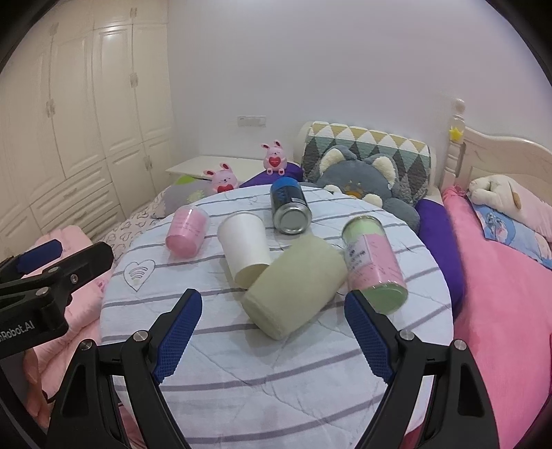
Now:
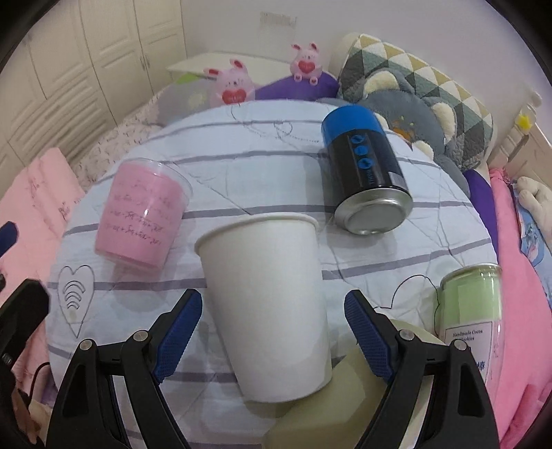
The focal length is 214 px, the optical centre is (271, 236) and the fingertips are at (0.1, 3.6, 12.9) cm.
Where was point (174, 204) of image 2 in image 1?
[203, 225]
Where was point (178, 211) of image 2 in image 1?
[204, 231]
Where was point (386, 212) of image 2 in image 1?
[295, 216]
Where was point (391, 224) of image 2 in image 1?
[302, 223]
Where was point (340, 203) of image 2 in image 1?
[274, 217]
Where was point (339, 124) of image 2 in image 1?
[274, 188]
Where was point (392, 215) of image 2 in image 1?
[299, 217]
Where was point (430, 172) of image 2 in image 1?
[345, 202]
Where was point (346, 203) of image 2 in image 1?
[275, 216]
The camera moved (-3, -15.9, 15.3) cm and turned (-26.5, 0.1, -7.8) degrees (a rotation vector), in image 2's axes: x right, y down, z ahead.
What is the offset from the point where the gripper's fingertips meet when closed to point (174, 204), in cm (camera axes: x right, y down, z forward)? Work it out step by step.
In image 1: (203, 225)
Lens distortion: small
With the camera's turn undone = (203, 225) rotated by (26.5, -0.1, 7.8) degrees = (202, 104)
Parallax in y = 104 - 204 = -100 px
Pixels from centre = 104 - 236 = -132 px
Depth = (focal length · move down - pixels from centre · move ahead) / parallax = (214 · (-15.9) - (-132) · 15.3) / (-100) = (-3402.6 - (-2019.6)) / (-100) = -1383 / (-100) = 13.8 cm
Right of the camera ≈ -6.9 cm
Down from the camera ≈ -2.3 cm
From the fingertips = (right, down, depth) - fingertips = (-6.9, -2.3, 13.8) - (0.1, 3.6, 12.9) = (-7.0, -5.9, 0.9) cm
Between the fingers? no
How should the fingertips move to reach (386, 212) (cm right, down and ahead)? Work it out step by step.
In image 1: (295, 216)
Lens distortion: significant, but it mostly cancels in the depth
With the camera's turn undone = (295, 216) rotated by (26.5, -0.1, 7.8) degrees = (309, 108)
Parallax in y = 108 - 212 = -104 px
Pixels from centre = 108 - 236 = -128 px
Depth = (focal length · move down - pixels from centre · move ahead) / parallax = (214 · (-15.9) - (-128) · 15.3) / (-104) = (-3402.6 - (-1958.4)) / (-104) = -1444.2 / (-104) = 13.9 cm
Right of the camera ≈ 8.4 cm
Down from the camera ≈ -1.7 cm
From the fingertips = (right, down, depth) - fingertips = (8.4, -1.7, 13.9) - (0.1, 3.6, 12.9) = (8.3, -5.3, 1.0) cm
Between the fingers? no
